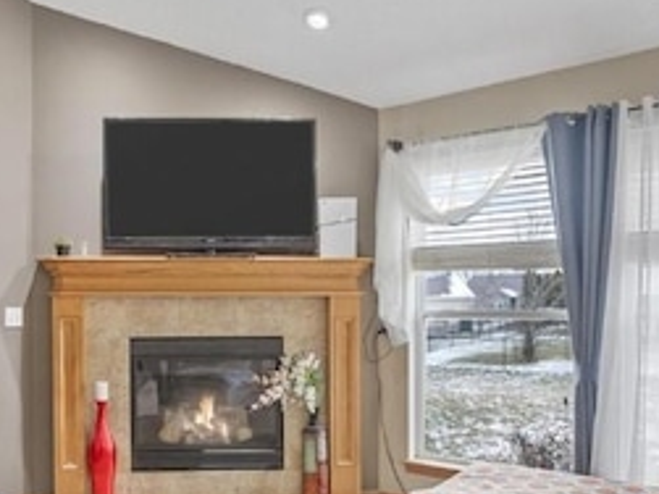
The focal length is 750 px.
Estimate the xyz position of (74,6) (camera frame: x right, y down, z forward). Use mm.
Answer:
(-1461, -1364, 4193)

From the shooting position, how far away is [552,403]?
14.8ft

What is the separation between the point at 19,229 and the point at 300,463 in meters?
2.10

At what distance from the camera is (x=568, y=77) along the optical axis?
172 inches

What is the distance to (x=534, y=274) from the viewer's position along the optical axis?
453 centimetres

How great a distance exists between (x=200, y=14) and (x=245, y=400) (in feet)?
7.14

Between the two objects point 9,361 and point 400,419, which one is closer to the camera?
point 9,361

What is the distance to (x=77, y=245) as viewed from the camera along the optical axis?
4180 millimetres

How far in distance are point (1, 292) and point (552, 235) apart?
3.02 meters

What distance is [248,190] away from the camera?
4.26m

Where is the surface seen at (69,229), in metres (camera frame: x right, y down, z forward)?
(-1.52, -0.10, 4.18)

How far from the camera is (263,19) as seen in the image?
4.06 metres

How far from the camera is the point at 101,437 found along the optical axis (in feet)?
12.9

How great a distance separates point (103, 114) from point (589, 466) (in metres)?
3.21

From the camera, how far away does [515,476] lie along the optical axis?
3612 mm

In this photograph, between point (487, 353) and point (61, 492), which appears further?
point (487, 353)

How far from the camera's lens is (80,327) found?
4043 millimetres

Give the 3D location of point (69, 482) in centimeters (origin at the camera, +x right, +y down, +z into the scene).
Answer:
(-146, 132, 393)

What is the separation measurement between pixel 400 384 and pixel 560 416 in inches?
34.4

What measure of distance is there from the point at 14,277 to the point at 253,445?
5.54 feet
